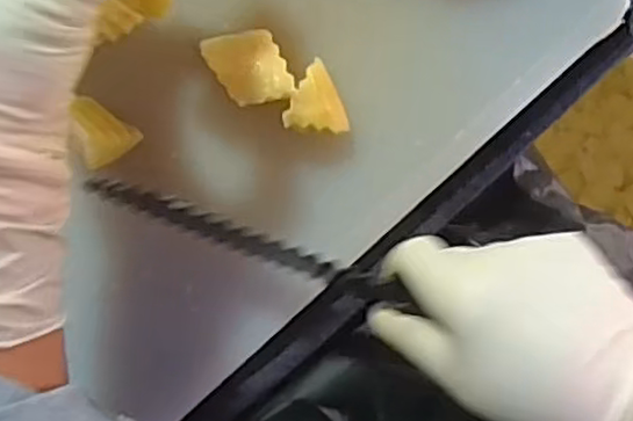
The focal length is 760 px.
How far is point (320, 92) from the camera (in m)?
0.349
